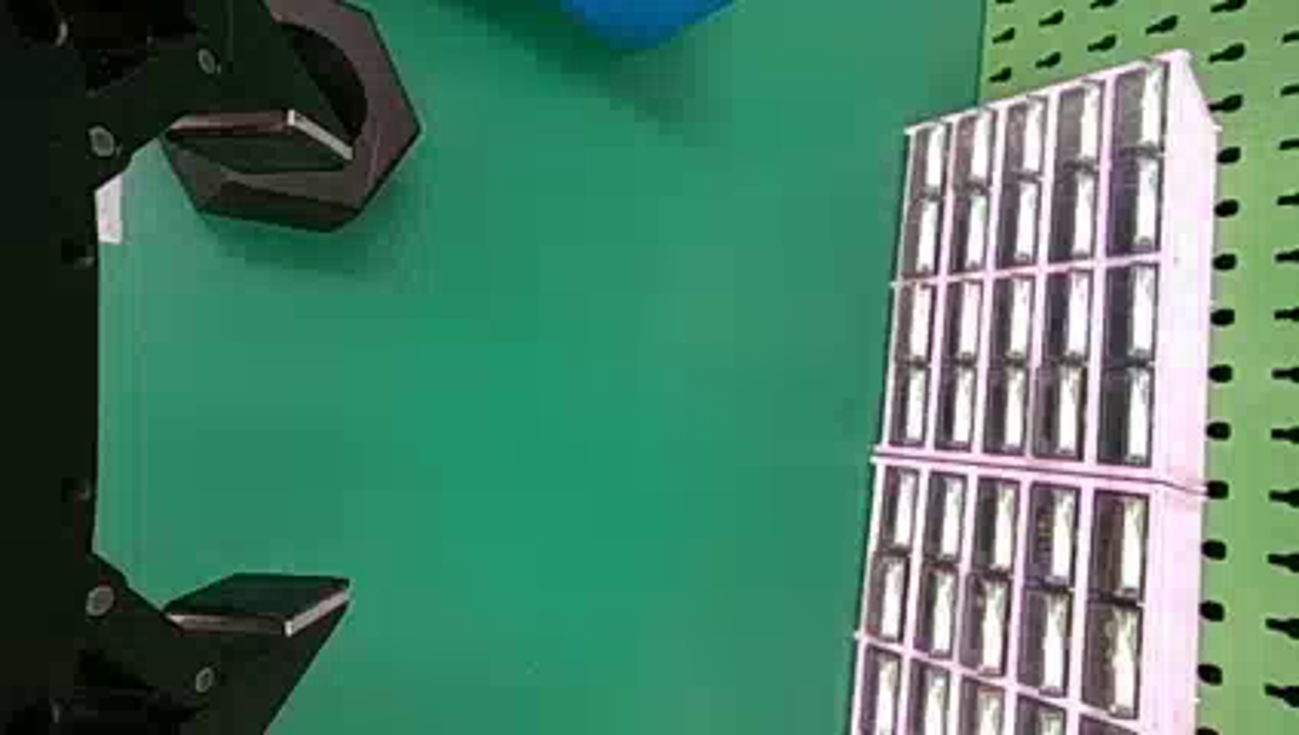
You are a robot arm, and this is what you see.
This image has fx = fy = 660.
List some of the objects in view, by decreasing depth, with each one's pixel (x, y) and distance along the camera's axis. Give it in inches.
- green perforated board: [1245, 53], 23.4 in
- black hexagonal nut: [359, 78], 10.4 in

